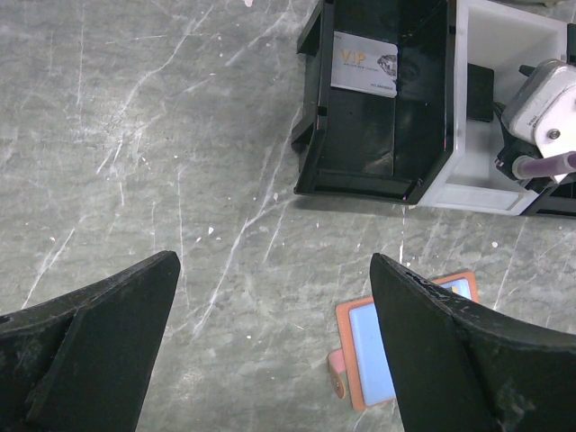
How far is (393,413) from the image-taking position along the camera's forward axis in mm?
349

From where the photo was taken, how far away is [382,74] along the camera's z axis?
1.174 ft

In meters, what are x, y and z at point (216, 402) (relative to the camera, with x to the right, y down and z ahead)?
(-0.062, 0.162, 0.308)

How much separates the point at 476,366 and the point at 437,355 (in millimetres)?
17

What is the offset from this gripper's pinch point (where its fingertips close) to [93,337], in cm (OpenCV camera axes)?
(-4.8, 1.0, -6.5)

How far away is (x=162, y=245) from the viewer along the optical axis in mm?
304

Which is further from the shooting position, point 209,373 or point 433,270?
point 433,270

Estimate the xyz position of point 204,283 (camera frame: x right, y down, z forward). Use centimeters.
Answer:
(-7.3, 5.7, 31.1)

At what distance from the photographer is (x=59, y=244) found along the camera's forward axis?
285 mm

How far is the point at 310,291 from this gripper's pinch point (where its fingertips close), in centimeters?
19.3

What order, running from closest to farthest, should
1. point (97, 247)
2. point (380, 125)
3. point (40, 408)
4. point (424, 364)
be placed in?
point (40, 408), point (424, 364), point (97, 247), point (380, 125)

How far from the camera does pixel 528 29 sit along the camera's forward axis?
1.059 feet

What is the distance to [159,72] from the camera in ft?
1.021

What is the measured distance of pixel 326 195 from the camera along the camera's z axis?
31.5 cm

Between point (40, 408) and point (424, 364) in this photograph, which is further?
point (424, 364)

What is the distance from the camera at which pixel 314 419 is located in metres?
0.329

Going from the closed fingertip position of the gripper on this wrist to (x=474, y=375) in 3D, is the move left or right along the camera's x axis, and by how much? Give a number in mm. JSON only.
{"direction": "right", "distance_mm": 35}

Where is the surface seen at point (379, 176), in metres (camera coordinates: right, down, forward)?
(0.081, -0.036, 0.308)

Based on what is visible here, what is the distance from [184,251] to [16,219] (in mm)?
133

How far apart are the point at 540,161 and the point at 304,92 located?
0.695 ft

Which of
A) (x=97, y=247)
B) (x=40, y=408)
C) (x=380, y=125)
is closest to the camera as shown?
(x=40, y=408)

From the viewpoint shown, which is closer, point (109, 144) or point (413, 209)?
point (109, 144)

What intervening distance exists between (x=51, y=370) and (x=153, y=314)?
5.3 centimetres

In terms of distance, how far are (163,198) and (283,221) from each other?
11.0 cm

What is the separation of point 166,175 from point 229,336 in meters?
0.153

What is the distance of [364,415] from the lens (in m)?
0.341

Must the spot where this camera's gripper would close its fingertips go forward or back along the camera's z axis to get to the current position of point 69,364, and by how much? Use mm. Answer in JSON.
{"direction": "back", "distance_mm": 74}
